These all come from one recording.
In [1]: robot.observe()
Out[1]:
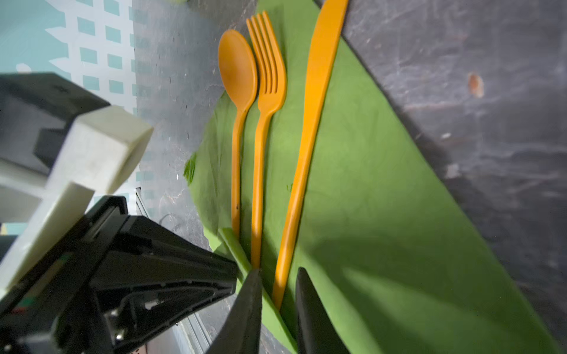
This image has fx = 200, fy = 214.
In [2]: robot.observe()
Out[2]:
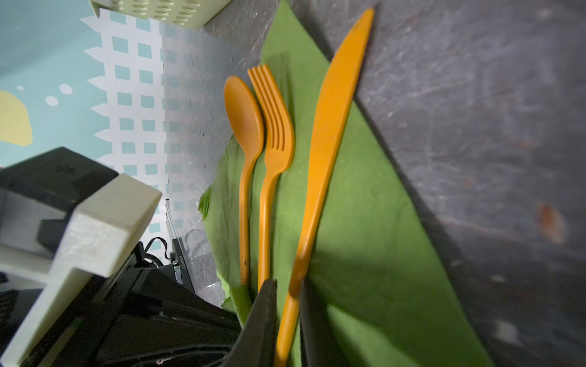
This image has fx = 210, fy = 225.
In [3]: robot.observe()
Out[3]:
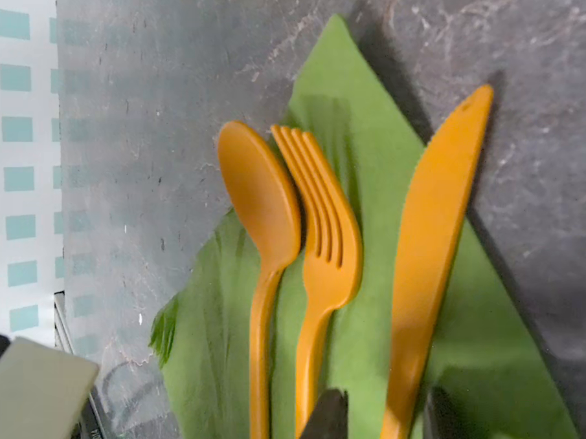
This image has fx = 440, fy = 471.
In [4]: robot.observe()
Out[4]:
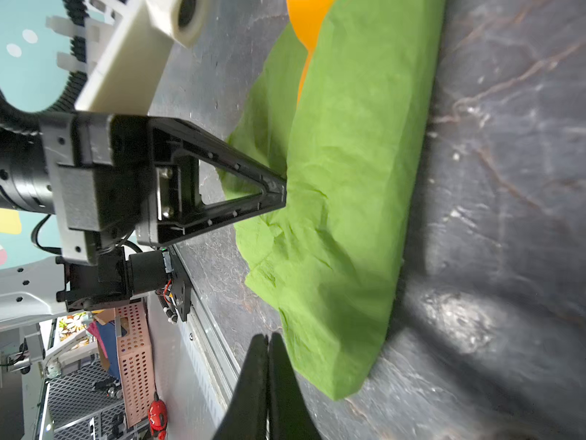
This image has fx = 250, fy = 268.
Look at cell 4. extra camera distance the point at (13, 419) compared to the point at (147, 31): 540 millimetres
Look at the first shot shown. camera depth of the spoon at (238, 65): 130 millimetres
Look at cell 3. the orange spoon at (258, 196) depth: 141 millimetres
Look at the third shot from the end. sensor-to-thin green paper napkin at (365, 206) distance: 71 millimetres
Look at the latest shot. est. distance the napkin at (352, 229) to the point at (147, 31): 132 millimetres
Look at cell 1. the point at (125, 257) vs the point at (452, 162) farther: the point at (125, 257)
